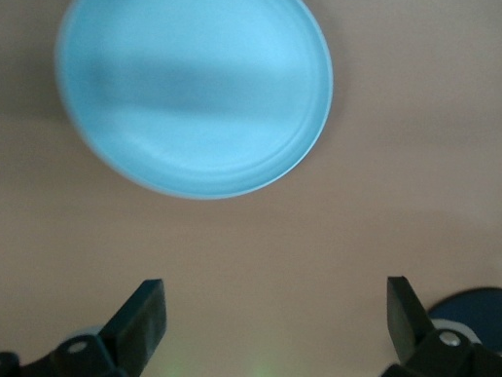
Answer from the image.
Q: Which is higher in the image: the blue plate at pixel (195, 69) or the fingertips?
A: the blue plate at pixel (195, 69)
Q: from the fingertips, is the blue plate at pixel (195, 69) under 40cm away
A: yes
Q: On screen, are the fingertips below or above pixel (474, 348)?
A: above
